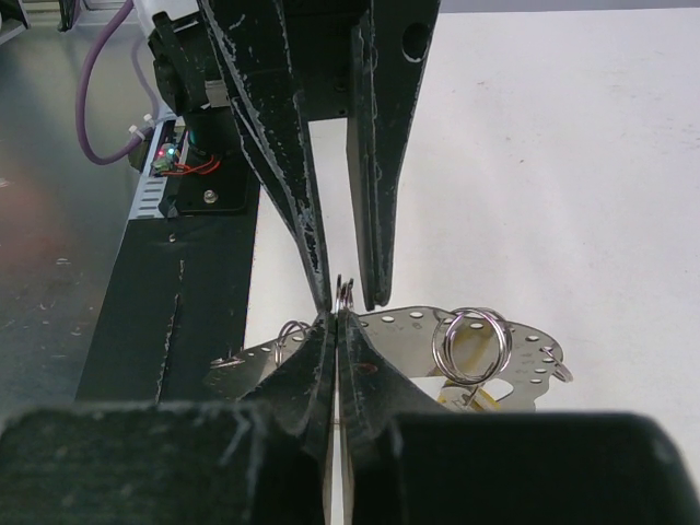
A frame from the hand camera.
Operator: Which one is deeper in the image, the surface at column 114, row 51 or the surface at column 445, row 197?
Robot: the surface at column 114, row 51
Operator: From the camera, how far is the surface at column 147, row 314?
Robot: around 39.9 centimetres
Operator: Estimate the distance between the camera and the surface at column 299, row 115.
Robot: around 13.2 centimetres
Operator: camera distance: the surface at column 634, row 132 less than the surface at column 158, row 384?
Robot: no
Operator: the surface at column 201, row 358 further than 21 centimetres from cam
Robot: yes
